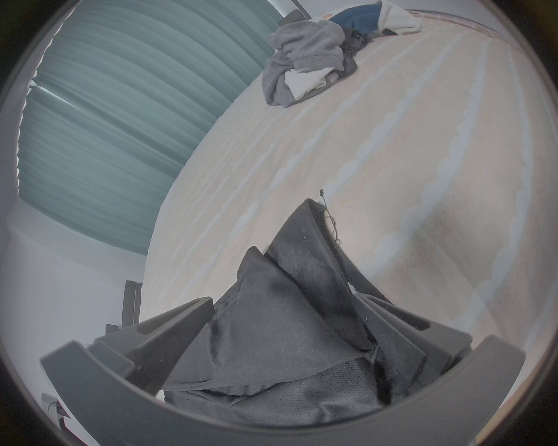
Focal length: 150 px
| direct distance the surface at <369, 141>–the surface at <247, 112> (cm) | 49.6 |
| distance camera to the surface at <355, 111> (cm) | 15.5 |
| farther of the surface at <247, 112> and the surface at <143, 178> | surface at <143, 178> |
| the surface at <408, 210> camera depth (cm) | 9.3 |
| direct distance the surface at <143, 178>–the surface at <379, 239> (cm) | 191.7 |
| the surface at <413, 253> camera depth (cm) | 8.3 |
| greater camera distance (the surface at <379, 239>, the surface at <369, 141>) | surface at <369, 141> |
